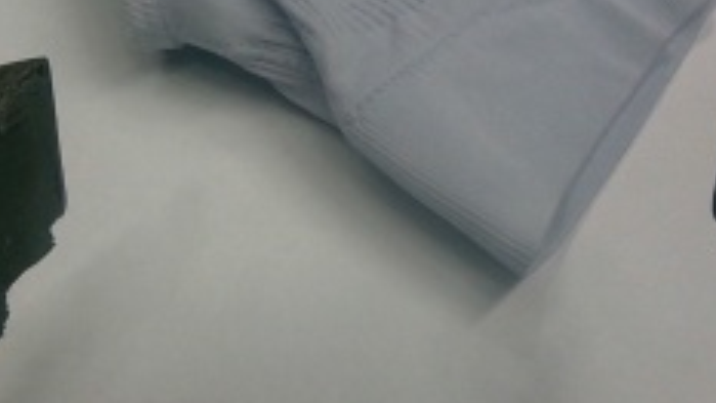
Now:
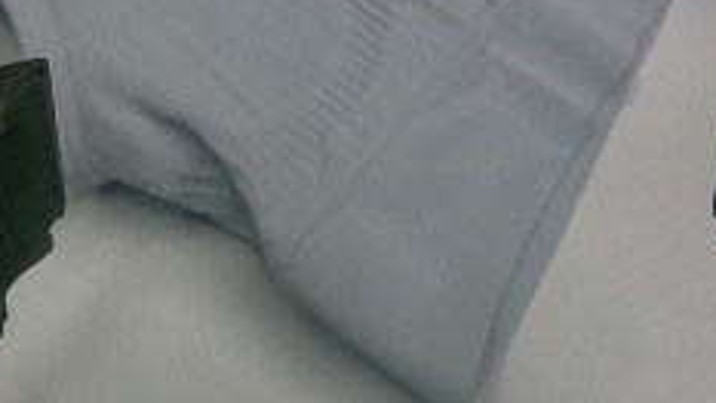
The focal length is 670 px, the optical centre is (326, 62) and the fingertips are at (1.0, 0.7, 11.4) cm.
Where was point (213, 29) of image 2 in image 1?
out of view
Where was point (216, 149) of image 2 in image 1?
[289, 8]
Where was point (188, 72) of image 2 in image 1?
out of view
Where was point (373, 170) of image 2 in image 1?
[443, 52]
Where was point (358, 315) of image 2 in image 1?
[424, 168]
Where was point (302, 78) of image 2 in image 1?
out of view
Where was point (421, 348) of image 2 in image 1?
[488, 205]
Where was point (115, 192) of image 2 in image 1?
[183, 60]
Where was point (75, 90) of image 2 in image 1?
out of view
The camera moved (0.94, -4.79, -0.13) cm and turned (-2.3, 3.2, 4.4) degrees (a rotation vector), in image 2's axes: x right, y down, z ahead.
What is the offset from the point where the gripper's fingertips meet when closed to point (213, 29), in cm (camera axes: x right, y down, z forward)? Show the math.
In image 1: out of view, so can't triangulate
Estimated depth ~ 24.5 cm
Right of the camera = (x - centre x) * depth / focal length = (213 - 326) * 24.5 / 670 = -4.1 cm
Down from the camera = (y - centre y) * depth / focal length = (29 - 62) * 24.5 / 670 = -1.2 cm
Offset = (right, down, depth) - fingertips = (-4.1, -1.2, 24.5) - (1.0, 0.7, 11.4) = (-5.1, -1.9, 13.1) cm
Would the fingertips close on that exact spot? no
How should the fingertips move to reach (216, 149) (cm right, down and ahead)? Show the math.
In image 1: (289, 8)
Lens distortion: small
Corrected for the turn = (289, 8) rotated by (2.3, -3.2, -4.4) degrees = (246, -15)
Shift in y = -15 - 149 = -164 px
Pixels from centre = -15 - 62 = -77 px
Depth = (focal length * move down - pixels from centre * move ahead) / shift = (670 * (-4.79) - (-77) * (-0.13)) / (-164) = (-3209.3 - 10.01) / (-164) = -3219.31 / (-164) = 19.6 cm
Right of the camera = (x - centre x) * depth / focal length = (216 - 326) * 19.6 / 670 = -3.2 cm
Down from the camera = (y - centre y) * depth / focal length = (149 - 62) * 19.6 / 670 = 2.5 cm
Offset = (right, down, depth) - fingertips = (-3.2, 2.5, 19.6) - (1.0, 0.7, 11.4) = (-4.2, 1.8, 8.2) cm
Would the fingertips close on that exact spot? no
